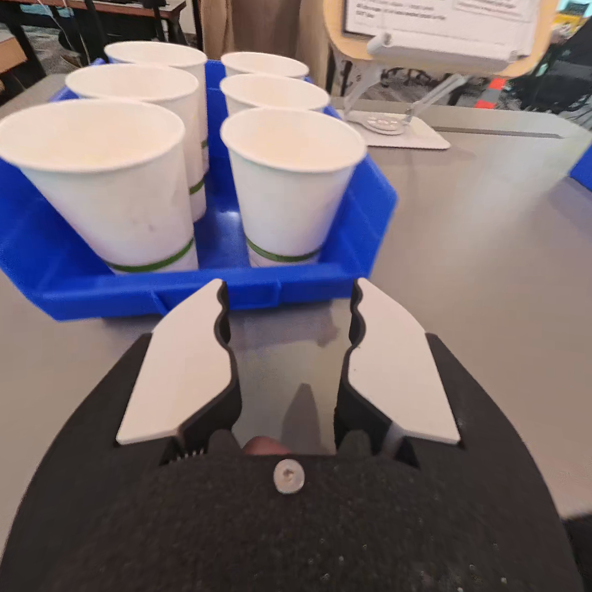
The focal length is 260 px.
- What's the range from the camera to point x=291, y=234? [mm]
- 180 millimetres.
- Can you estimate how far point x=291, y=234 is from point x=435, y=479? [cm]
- 15.6 centimetres.
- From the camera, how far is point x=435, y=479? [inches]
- 1.9 inches.
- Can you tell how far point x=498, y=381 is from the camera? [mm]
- 195 millimetres.
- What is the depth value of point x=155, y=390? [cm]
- 6.9 centimetres.
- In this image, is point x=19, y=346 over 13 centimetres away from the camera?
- Yes.
